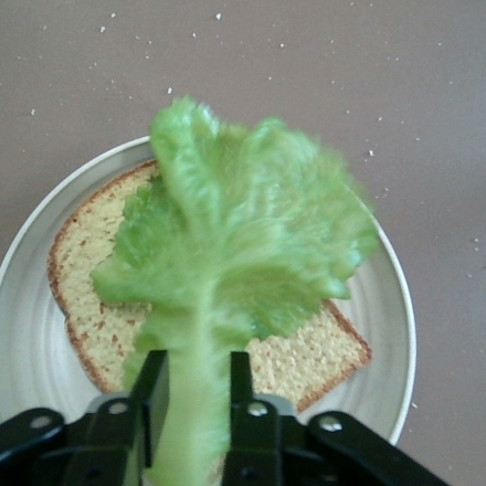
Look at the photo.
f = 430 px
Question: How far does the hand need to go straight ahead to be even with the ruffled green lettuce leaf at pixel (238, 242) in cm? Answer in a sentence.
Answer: The forward distance from the fingertips along the tool axis to the ruffled green lettuce leaf at pixel (238, 242) is 2.0 centimeters.

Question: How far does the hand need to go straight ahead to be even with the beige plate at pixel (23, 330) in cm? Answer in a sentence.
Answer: The forward distance from the fingertips along the tool axis to the beige plate at pixel (23, 330) is 3.0 centimeters.

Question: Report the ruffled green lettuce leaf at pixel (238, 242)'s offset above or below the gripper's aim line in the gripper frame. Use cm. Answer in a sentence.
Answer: In the gripper's frame, the ruffled green lettuce leaf at pixel (238, 242) sits relative to its pointing line, up or down, at 5.0 centimeters up.

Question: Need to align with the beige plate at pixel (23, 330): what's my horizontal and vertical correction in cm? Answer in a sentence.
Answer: Lining up the fingers on the beige plate at pixel (23, 330) means moving them 8.2 centimeters left and 0.8 centimeters up.

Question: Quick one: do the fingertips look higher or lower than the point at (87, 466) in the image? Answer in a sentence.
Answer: In the image, the fingertips appear higher than the point at (87, 466).

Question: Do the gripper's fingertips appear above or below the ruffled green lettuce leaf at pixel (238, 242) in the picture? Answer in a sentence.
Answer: In the picture, the gripper's fingertips are below the ruffled green lettuce leaf at pixel (238, 242).

